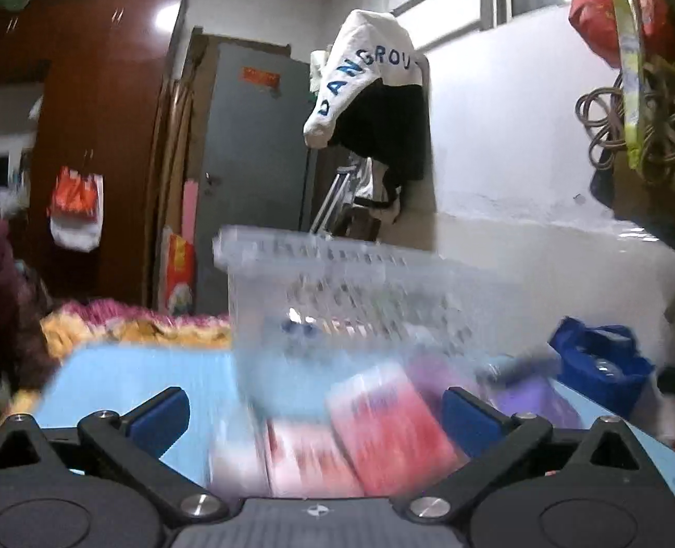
- Pixel (480, 106) and pixel (267, 87): which of them is farther from the lens?
A: pixel (480, 106) B: pixel (267, 87)
- B: pixel (267, 87)
- the camera and pixel (462, 305) less than 0.7m apart?
A: No B: Yes
- B: Yes
- dist pixel (194, 177) to pixel (387, 473)?
A: 2.601m B: 4.036m
- A: 2.601m
- Please estimate how far pixel (267, 87) lies from pixel (462, 305).
A: 2.589m B: 5.203m
- A: 2.589m
- How far away from the viewer does pixel (36, 242) sit?
A: 1.797m B: 6.462m C: 12.251m D: 3.408m
- A: 1.797m
- Along the viewing direction, how far away is pixel (194, 177)?
A: 11.852m B: 7.016m C: 4.154m D: 2.459m
- D: 2.459m
- What's the depth to pixel (542, 44)?
A: 1.240m B: 1.779m C: 0.864m D: 0.602m
- C: 0.864m
